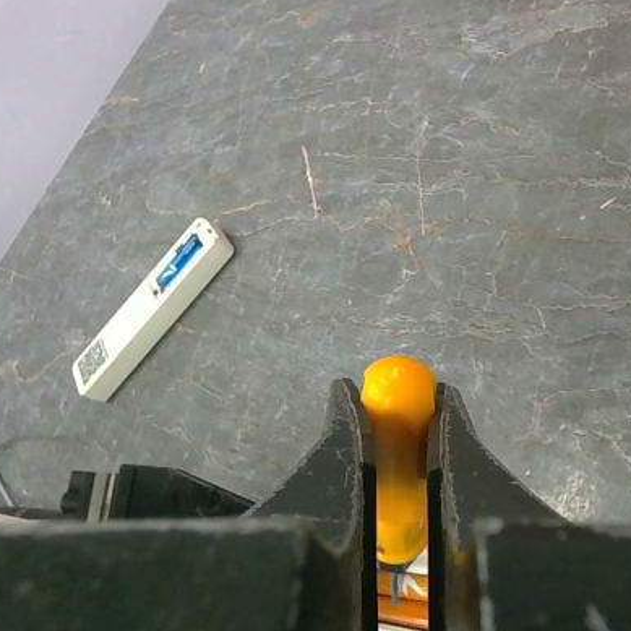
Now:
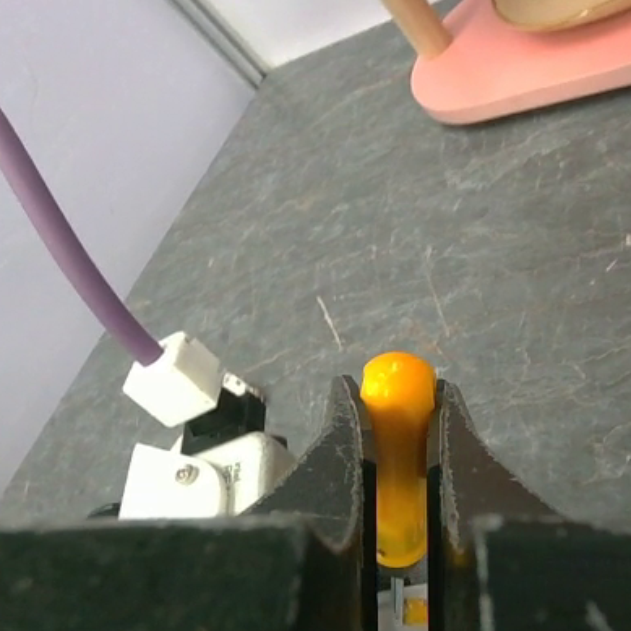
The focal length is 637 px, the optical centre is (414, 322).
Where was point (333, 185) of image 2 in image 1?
[340, 4]
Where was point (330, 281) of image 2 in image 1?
[318, 130]
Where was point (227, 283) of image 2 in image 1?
[216, 100]
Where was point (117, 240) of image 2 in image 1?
[108, 13]
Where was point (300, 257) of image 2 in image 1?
[293, 90]
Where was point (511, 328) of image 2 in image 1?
[487, 246]
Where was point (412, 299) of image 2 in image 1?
[396, 179]
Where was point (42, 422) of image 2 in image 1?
[31, 205]
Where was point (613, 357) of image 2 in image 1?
[579, 313]
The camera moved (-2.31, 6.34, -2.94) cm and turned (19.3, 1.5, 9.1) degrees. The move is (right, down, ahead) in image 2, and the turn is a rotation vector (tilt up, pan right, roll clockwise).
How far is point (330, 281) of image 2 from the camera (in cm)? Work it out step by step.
In image 1: (318, 130)
Lens distortion: small
Without the rotation = (318, 130) rotated by (-19.3, -1.5, -9.1) degrees = (293, 367)
Shift in y = 367 - 281 = 86 px
Pixels from centre = 367 - 322 = 45 px
Depth = (focal length * move down - pixels from centre * move ahead) / shift = (637 * 6.34 - 45 * (-2.94)) / 86 = (4038.58 - (-132.3)) / 86 = 4170.88 / 86 = 48.5 cm
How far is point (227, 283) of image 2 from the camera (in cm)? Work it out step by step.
In image 1: (216, 100)
Lens distortion: small
Without the rotation = (216, 100) rotated by (-19.3, -1.5, -9.1) degrees = (193, 355)
Shift in y = 355 - 283 = 72 px
Pixels from centre = 355 - 322 = 33 px
Depth = (focal length * move down - pixels from centre * move ahead) / shift = (637 * 6.34 - 33 * (-2.94)) / 72 = (4038.58 - (-97.02)) / 72 = 4135.6 / 72 = 57.4 cm
